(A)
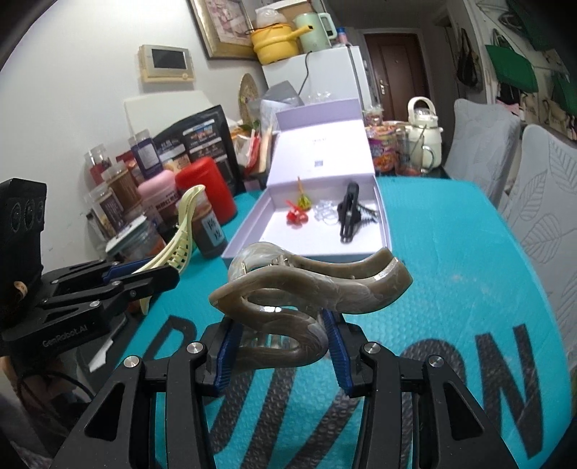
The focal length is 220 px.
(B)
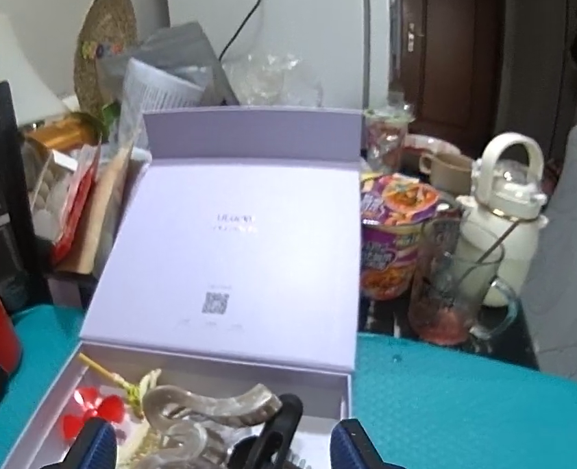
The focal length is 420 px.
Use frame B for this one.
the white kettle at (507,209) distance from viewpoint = 15.9 in.
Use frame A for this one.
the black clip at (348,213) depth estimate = 13.4 in.
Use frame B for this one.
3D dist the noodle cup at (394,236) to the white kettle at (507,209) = 5.1 in.
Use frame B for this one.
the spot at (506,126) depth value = 125.9 in.
